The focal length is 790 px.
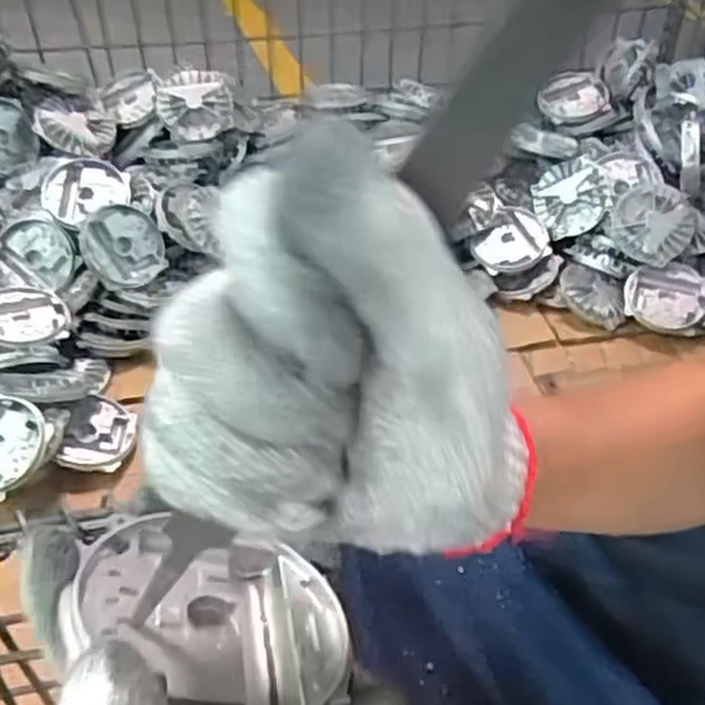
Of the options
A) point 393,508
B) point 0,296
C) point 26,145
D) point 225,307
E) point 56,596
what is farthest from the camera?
point 26,145

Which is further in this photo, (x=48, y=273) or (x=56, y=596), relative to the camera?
(x=48, y=273)

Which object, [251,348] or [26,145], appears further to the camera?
[26,145]

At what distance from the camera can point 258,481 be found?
0.208 m

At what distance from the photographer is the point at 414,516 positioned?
22.1 centimetres

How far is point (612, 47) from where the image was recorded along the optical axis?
1288 mm

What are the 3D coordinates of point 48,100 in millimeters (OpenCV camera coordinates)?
(-452, -371, 1190)

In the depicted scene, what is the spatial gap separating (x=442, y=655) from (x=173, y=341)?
25.1 cm

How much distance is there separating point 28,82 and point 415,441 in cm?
118.5

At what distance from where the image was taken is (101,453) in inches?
35.65

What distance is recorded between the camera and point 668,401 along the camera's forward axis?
0.353m

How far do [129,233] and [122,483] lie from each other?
33.3 cm

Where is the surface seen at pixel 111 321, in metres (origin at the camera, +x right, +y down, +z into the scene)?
(-0.315, -0.039, 1.033)

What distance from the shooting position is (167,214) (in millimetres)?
1061

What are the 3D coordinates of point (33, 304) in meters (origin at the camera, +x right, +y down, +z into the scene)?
(-0.408, -0.059, 1.014)

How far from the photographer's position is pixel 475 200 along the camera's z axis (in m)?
1.102

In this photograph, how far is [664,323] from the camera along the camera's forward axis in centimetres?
104.7

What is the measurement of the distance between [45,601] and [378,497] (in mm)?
139

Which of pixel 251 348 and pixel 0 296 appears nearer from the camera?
pixel 251 348

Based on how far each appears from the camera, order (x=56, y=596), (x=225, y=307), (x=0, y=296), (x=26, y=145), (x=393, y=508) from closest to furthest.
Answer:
(x=225, y=307) < (x=393, y=508) < (x=56, y=596) < (x=0, y=296) < (x=26, y=145)

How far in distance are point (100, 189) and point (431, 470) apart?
0.975 meters

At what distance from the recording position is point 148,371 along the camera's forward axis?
40.41 inches

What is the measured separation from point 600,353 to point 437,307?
0.916 m
